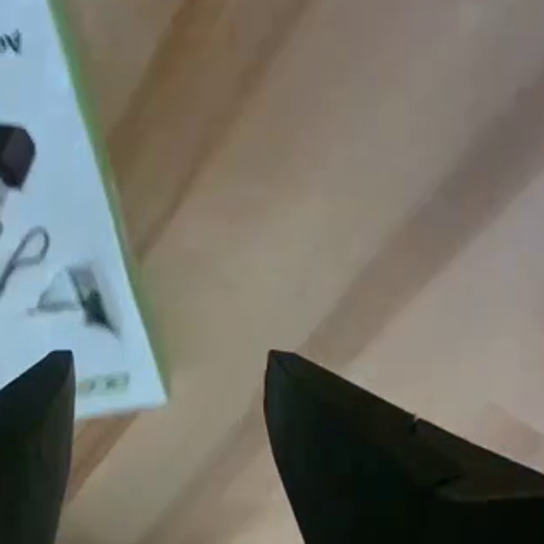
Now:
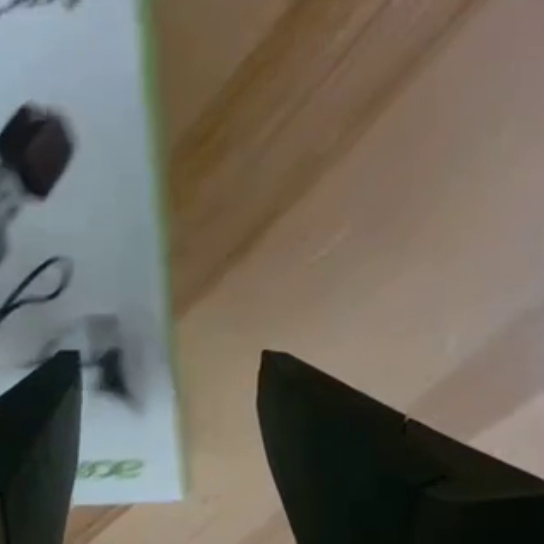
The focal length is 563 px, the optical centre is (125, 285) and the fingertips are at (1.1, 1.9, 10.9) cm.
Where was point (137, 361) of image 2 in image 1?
[111, 298]
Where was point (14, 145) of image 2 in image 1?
out of view
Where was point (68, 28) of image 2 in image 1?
[15, 67]
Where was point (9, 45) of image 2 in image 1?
out of view
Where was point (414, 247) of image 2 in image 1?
[316, 176]
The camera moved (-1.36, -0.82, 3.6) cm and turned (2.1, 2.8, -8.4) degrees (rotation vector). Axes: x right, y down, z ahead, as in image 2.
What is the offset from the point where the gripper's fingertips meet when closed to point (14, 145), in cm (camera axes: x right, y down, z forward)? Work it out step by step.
Match in image 1: out of view, so can't triangulate
Estimated depth: about 10.6 cm
Right of the camera = (x - centre x) * depth / focal length = (14 - 125) * 10.6 / 563 = -2.1 cm
Down from the camera = (y - centre y) * depth / focal length = (145 - 285) * 10.6 / 563 = -2.6 cm
From the fingertips = (right, down, depth) - fingertips = (-2.1, -2.6, 10.6) - (1.1, 1.9, 10.9) = (-3.2, -4.5, -0.3) cm
Between the fingers? no
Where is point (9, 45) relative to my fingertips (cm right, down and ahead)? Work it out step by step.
Match in image 1: out of view, so can't triangulate
Estimated depth: about 9.8 cm
Right of the camera = (x - centre x) * depth / focal length = (9 - 125) * 9.8 / 563 = -2.0 cm
Down from the camera = (y - centre y) * depth / focal length = (45 - 285) * 9.8 / 563 = -4.2 cm
From the fingertips = (right, down, depth) - fingertips = (-2.0, -4.2, 9.8) - (1.1, 1.9, 10.9) = (-3.1, -6.1, -1.1) cm
Between the fingers? no
